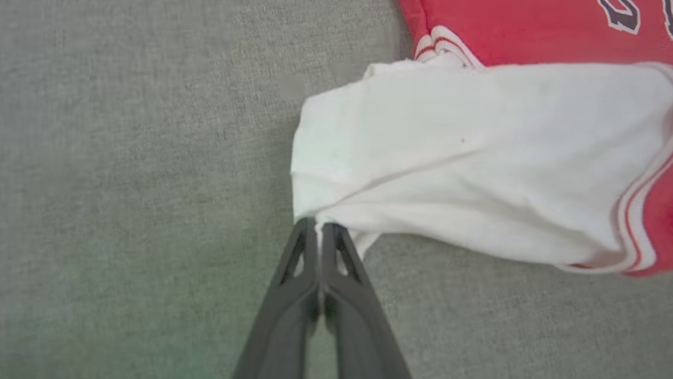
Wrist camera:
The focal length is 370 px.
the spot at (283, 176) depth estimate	14.2 centimetres.
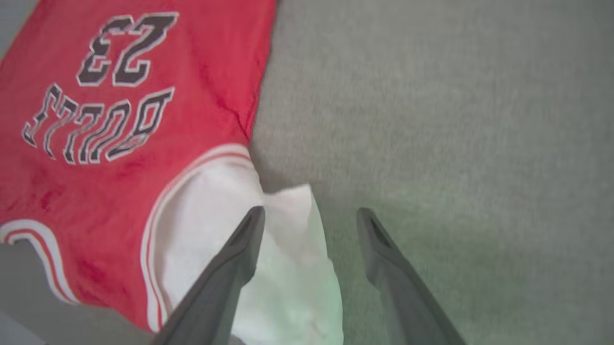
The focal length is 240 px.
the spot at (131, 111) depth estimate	16.6 centimetres.
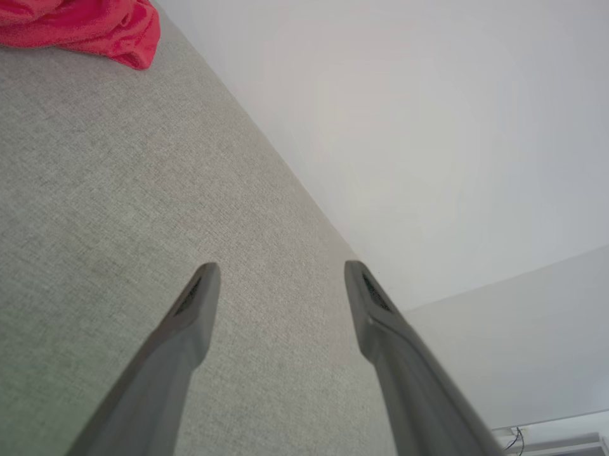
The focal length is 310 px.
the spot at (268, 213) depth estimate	27.0 centimetres.
